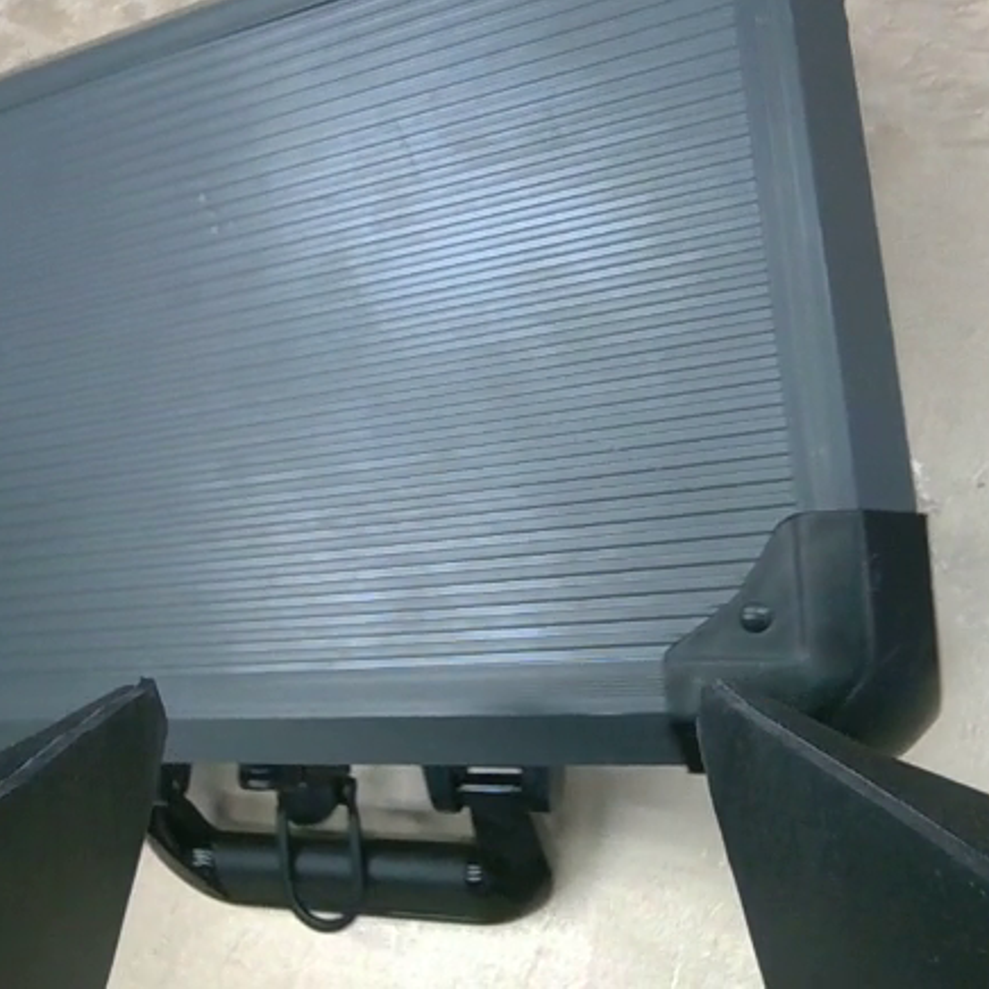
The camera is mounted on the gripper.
axial distance tip to the black carry handle at (x=425, y=881): 1.8in
